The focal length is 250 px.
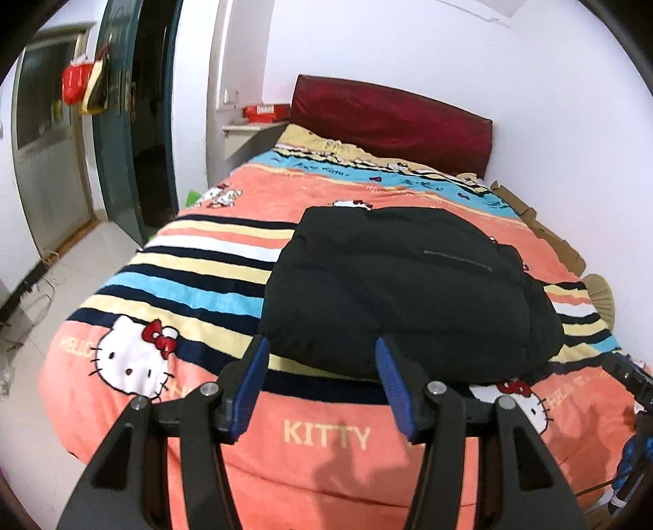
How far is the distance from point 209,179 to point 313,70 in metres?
1.085

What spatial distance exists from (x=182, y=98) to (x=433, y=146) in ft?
5.249

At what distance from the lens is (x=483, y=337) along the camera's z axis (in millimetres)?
265

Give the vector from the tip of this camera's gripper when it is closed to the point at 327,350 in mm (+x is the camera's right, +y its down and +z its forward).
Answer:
(5, 44, 126)

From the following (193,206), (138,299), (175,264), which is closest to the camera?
(138,299)

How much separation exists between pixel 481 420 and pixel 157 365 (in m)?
0.366

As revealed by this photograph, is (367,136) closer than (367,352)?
No

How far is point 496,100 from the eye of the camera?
3.919ft

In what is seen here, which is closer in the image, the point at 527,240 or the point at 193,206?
the point at 193,206

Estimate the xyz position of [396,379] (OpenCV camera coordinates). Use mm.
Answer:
(26, 38, 83)

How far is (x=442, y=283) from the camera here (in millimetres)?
282

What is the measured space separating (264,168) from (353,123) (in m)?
0.800

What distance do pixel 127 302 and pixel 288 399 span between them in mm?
336

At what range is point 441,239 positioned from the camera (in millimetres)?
337

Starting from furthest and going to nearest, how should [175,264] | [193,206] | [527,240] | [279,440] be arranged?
1. [527,240]
2. [193,206]
3. [175,264]
4. [279,440]

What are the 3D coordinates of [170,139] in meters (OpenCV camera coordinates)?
(-0.876, -0.778, 1.084)

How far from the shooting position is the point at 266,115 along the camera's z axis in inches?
53.11

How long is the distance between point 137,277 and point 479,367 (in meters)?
0.626

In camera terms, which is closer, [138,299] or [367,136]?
[138,299]

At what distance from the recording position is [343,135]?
149.6 cm

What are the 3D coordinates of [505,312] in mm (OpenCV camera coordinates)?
(250, 51, 276)

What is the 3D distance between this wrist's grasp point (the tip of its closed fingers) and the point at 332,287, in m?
0.157

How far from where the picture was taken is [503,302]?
283 millimetres

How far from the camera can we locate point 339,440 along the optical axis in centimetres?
23.4

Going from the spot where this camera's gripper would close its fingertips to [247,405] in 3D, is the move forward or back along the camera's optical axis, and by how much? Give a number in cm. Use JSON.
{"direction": "back", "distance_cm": 5.5}

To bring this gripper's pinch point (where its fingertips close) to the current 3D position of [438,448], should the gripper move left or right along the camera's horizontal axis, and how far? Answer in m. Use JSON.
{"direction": "right", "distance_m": 0.031}

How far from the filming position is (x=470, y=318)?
267mm
